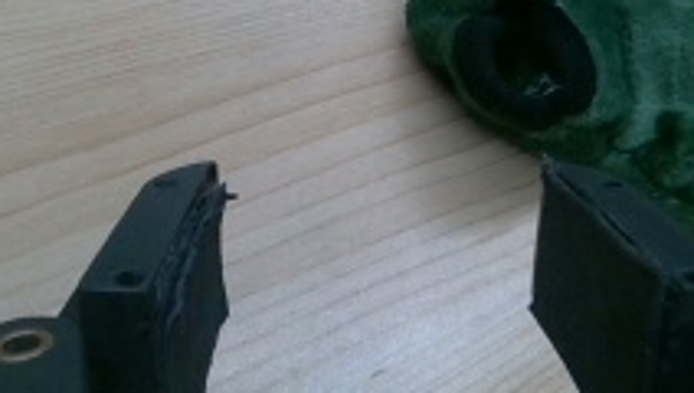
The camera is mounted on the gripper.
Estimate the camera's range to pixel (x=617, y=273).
Approximately 0.082m

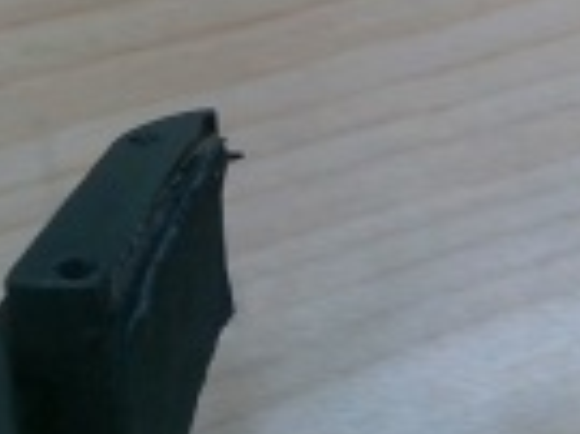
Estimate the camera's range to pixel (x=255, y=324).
Approximately 0.141m

